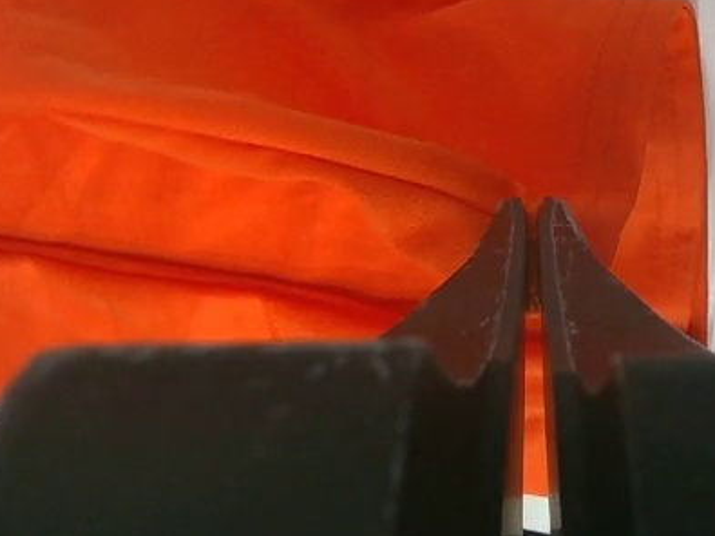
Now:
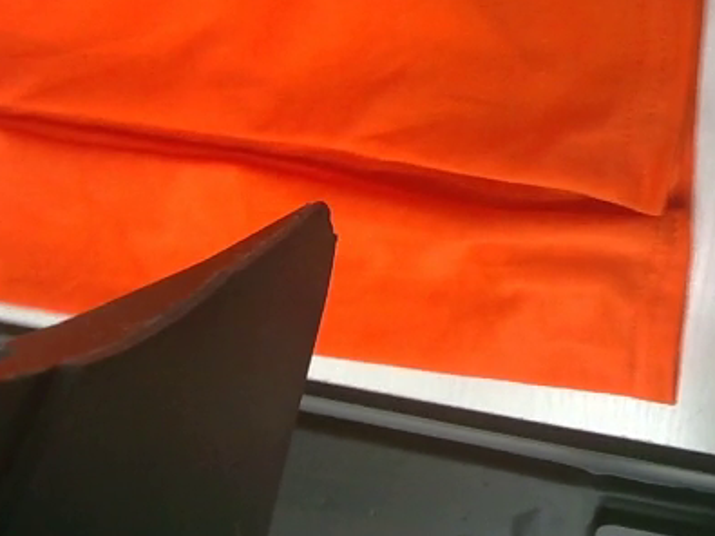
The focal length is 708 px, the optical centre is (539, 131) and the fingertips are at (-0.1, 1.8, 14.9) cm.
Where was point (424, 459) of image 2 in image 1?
out of view
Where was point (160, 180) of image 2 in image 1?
[187, 305]
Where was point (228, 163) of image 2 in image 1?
[252, 293]
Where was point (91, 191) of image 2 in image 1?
[123, 313]
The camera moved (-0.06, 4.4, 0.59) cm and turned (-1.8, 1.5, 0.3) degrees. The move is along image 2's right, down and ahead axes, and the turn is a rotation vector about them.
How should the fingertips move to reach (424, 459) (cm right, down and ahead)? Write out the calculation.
Same point in image 1: out of view, so can't triangulate
Depth ~ 35.3 cm
Right of the camera ~ -5.8 cm
Down from the camera ~ 16.5 cm
Offset = (right, down, depth) - fingertips = (-5.8, 16.5, 35.3) - (-0.1, 1.8, 14.9) = (-5.7, 14.7, 20.4) cm
Would the fingertips close on that exact spot? no
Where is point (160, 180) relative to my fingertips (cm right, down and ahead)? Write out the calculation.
Same point in image 1: (187, 305)
Lens distortion: small
Without the rotation = (187, 305) rotated by (1.8, -1.5, -0.3) degrees = (167, 286)
Shift in y = 286 - 180 = 106 px
Pixels from centre = 286 - 131 = 155 px
Depth = (focal length * move down - pixels from centre * move ahead) / shift = (708 * 4.4 - 155 * 0.59) / 106 = (3115.2 - 91.45) / 106 = 3023.75 / 106 = 28.5 cm
Right of the camera ~ -15.4 cm
Down from the camera ~ 2.0 cm
Offset = (right, down, depth) - fingertips = (-15.4, 2.0, 28.5) - (-0.1, 1.8, 14.9) = (-15.3, 0.2, 13.6) cm
Would the fingertips close on that exact spot? no
